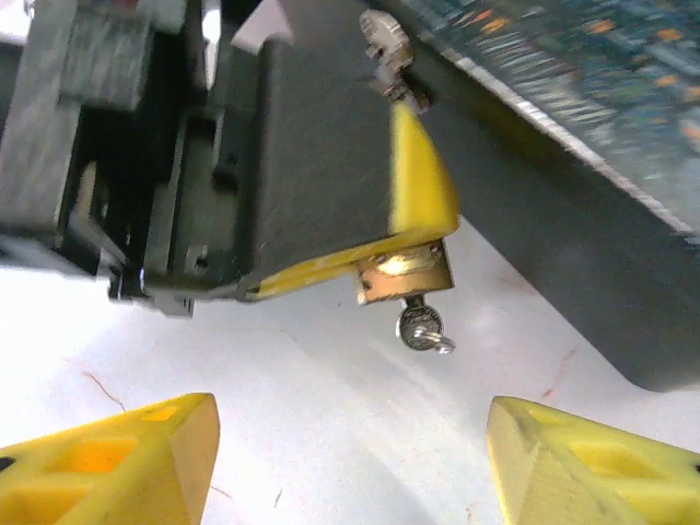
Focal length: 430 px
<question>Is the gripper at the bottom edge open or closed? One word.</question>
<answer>Open</answer>
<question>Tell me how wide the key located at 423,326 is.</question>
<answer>1.3 cm wide.</answer>
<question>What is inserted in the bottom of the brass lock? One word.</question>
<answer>Key</answer>
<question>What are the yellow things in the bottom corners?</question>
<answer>The gripper's fingers</answer>
